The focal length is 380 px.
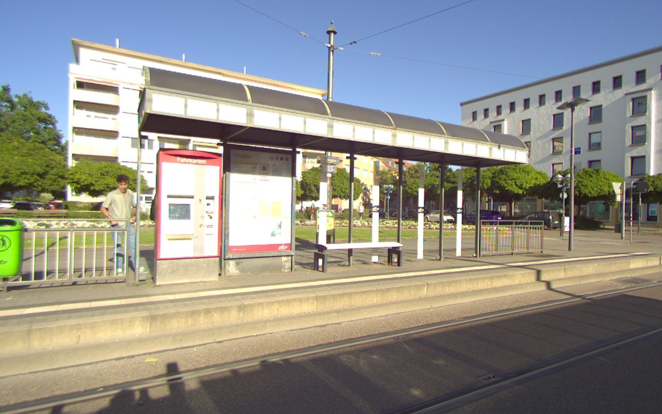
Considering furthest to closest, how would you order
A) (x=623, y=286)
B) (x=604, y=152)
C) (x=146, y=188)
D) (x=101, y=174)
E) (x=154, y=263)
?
1. (x=604, y=152)
2. (x=101, y=174)
3. (x=623, y=286)
4. (x=146, y=188)
5. (x=154, y=263)

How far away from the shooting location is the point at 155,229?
5.40 m

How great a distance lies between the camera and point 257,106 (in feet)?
17.5

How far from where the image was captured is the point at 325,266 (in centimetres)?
720

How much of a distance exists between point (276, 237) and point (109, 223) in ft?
9.34

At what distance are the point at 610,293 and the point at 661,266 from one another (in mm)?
4816

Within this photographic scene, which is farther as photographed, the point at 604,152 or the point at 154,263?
the point at 604,152

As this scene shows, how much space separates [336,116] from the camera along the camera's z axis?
6.04 m

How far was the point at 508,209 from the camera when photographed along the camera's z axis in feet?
143

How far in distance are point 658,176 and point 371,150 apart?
35201mm

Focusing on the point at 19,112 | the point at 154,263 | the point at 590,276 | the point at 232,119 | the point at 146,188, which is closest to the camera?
the point at 232,119

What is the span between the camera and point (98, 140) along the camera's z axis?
4302 centimetres

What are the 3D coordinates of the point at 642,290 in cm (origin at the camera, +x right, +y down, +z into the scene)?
(593, 153, 714)

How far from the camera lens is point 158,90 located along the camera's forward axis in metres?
4.78

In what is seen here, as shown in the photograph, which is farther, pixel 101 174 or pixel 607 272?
pixel 101 174

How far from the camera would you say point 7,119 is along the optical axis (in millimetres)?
58932

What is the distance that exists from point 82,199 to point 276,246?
134ft

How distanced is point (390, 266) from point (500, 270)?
2057mm

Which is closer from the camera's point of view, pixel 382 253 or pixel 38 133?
pixel 382 253

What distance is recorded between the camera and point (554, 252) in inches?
404

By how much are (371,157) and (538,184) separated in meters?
36.6

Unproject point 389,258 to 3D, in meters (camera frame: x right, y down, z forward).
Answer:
(1.27, 1.09, 8.21)

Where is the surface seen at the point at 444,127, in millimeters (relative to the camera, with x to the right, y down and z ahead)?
(2274, -1522, 7493)
